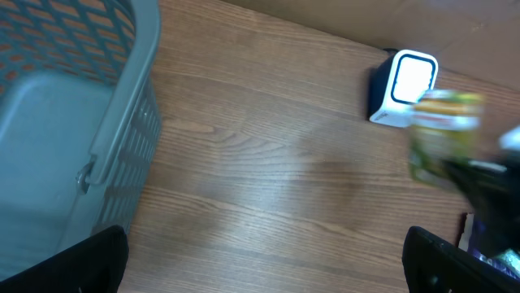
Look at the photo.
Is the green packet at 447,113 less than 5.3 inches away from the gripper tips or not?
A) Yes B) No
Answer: B) No
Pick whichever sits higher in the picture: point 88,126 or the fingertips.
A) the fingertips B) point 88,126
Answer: B) point 88,126
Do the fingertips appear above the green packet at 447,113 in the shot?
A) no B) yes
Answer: A) no
